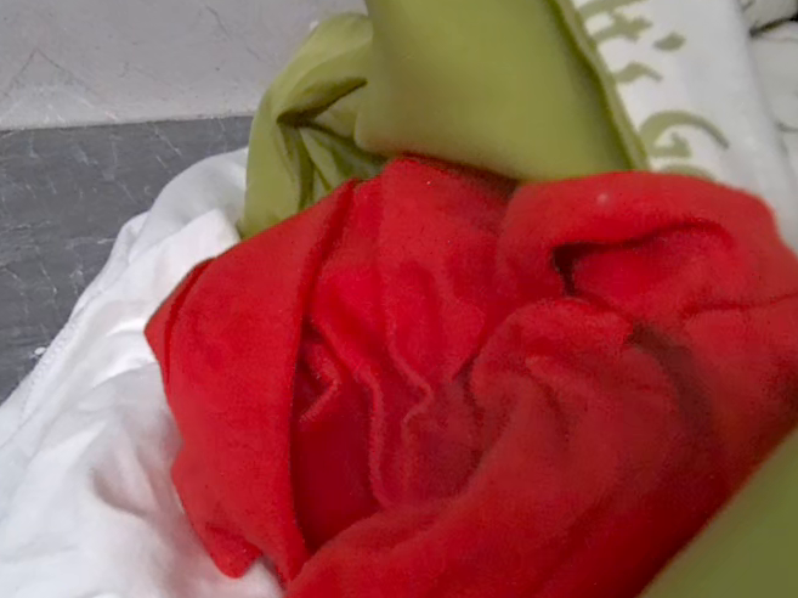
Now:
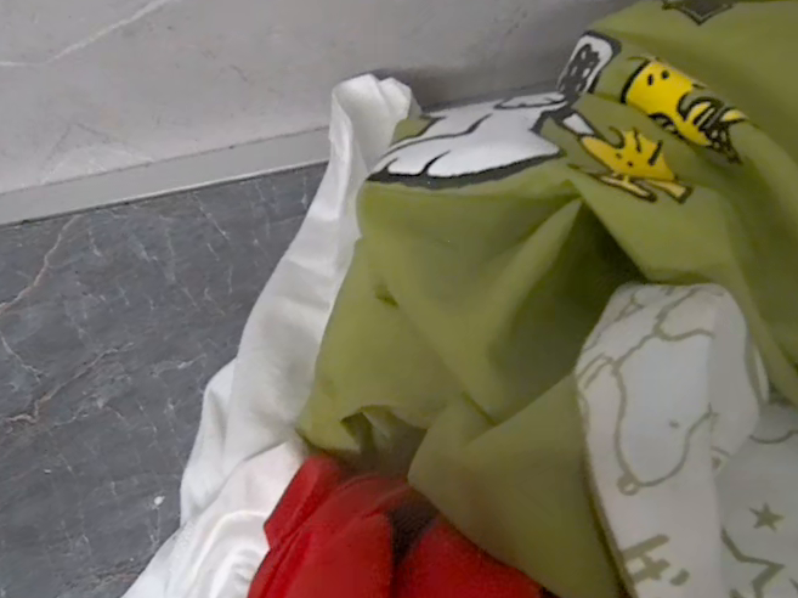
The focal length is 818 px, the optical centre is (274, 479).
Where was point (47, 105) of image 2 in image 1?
[13, 20]
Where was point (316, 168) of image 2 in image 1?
hidden
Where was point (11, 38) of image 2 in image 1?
out of view
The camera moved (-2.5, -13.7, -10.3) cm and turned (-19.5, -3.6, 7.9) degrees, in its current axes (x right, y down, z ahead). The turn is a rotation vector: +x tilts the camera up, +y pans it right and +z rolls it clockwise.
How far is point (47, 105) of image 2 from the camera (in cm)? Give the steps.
Match in image 1: (13, 20)
Lens distortion: small, but non-square pixels can throw off triangulation
Depth ≈ 42.5 cm
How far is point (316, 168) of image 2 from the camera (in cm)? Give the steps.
Match in image 1: hidden, so can't triangulate
Depth ≈ 42.0 cm
